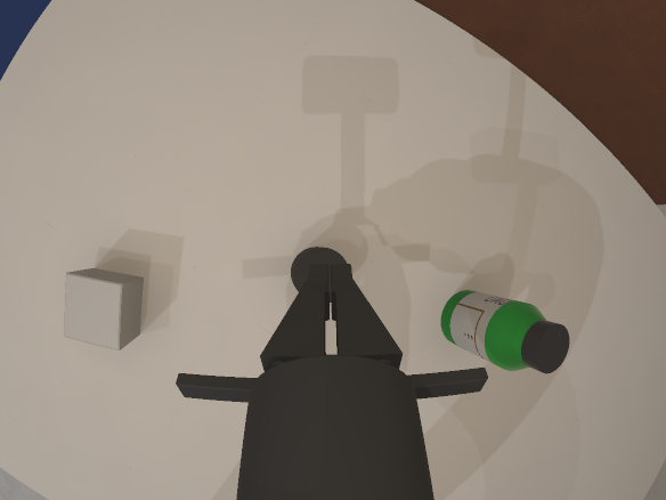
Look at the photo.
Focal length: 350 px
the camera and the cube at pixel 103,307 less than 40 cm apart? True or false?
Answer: true
